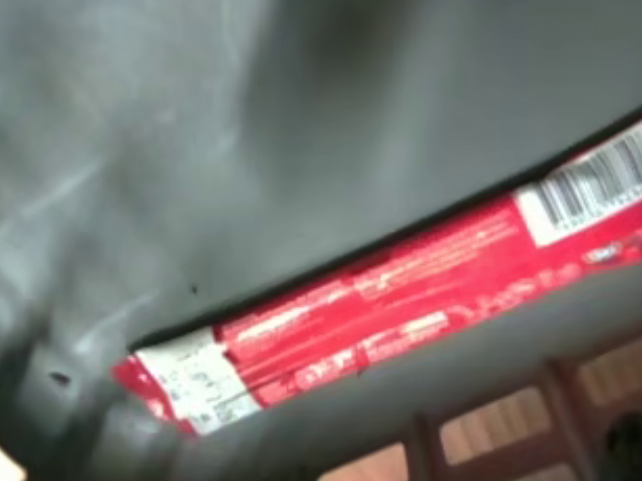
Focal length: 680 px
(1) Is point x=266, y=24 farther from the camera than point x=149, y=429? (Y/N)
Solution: N
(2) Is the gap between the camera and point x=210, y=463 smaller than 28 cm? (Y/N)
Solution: Y
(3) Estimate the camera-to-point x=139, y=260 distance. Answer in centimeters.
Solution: 17.2 cm
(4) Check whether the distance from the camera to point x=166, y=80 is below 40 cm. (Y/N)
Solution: Y
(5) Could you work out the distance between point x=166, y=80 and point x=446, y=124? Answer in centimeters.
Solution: 6.5 cm
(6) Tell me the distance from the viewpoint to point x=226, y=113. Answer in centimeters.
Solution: 15.6 cm
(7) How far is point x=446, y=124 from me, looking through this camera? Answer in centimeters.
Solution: 15.5 cm
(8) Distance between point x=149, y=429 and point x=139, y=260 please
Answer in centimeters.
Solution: 5.3 cm
